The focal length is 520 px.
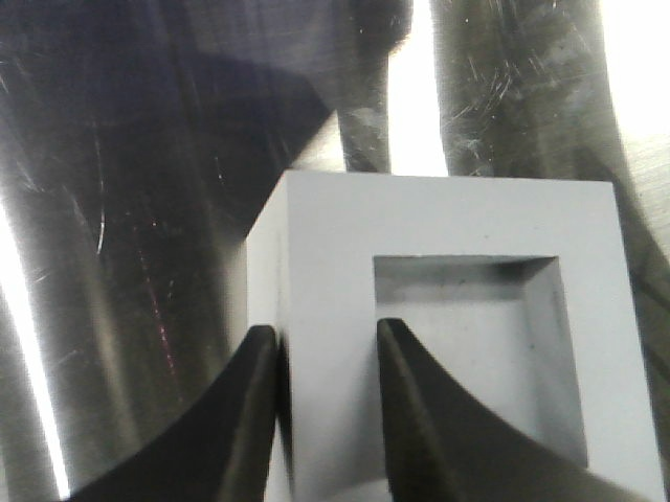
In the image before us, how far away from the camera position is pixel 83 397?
17.3cm

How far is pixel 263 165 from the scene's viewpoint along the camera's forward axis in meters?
0.210

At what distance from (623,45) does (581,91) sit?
42 mm

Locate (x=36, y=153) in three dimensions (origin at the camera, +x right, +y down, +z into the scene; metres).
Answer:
(-0.105, -0.028, 0.188)

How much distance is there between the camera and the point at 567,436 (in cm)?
12.4

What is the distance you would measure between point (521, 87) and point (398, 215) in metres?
0.169

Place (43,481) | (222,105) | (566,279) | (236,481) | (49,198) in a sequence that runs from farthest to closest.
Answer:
1. (222,105)
2. (49,198)
3. (43,481)
4. (566,279)
5. (236,481)

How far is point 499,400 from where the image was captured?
0.130m

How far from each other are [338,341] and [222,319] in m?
0.093

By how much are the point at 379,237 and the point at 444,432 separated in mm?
51

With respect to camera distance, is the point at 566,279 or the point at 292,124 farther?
the point at 292,124

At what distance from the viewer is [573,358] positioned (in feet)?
0.404

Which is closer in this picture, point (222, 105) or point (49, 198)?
point (49, 198)

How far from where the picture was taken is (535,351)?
0.134 m

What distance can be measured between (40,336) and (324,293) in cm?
11.7

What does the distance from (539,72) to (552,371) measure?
0.590 ft

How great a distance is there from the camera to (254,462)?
82 millimetres

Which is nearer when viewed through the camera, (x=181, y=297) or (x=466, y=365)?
(x=466, y=365)

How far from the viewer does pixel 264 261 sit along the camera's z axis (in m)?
0.145

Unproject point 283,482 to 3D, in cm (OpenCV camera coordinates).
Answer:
(-0.9, 5.3, 10.8)

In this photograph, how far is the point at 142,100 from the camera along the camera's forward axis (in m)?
0.203

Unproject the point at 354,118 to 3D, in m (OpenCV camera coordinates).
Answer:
(0.013, -0.049, 0.226)

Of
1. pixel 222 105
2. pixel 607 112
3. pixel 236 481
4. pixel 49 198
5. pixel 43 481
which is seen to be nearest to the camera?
pixel 236 481
